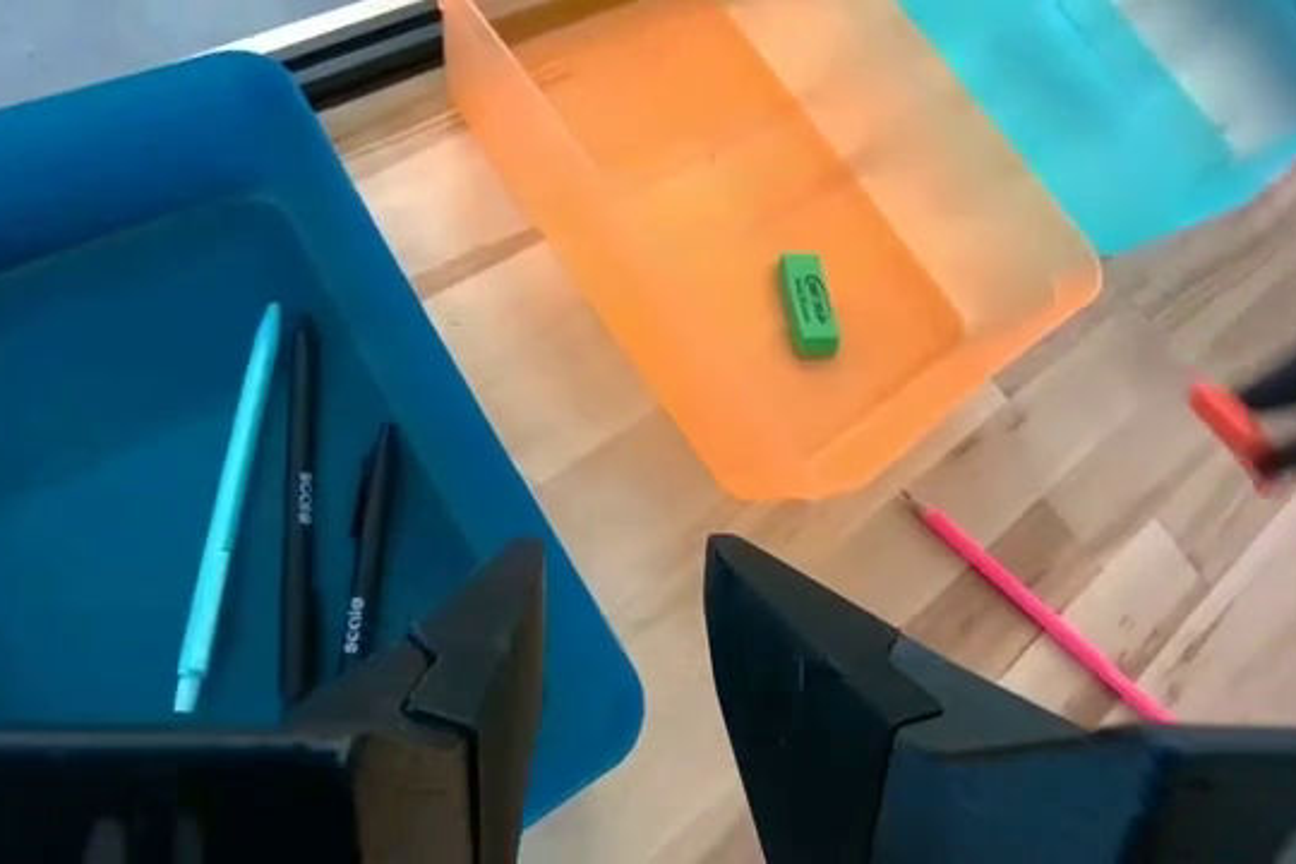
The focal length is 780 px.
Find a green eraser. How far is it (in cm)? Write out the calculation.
Position in the image: (807, 308)
Edge pixels: (798, 253), (819, 359)
Size in pixels = √((819 - 798)² + (359 - 253)²) = 108 px
Actual size ≈ 5.1 cm
Depth = focal length · actual size / size in pixels = 780 · 5.1 / 108 = 36.8 cm
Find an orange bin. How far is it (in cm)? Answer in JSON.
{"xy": [802, 169], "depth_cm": 39.0}
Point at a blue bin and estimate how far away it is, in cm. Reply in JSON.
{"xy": [13, 457], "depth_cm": 26.2}
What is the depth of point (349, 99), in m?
0.34
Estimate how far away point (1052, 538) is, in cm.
36.3
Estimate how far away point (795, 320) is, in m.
0.35
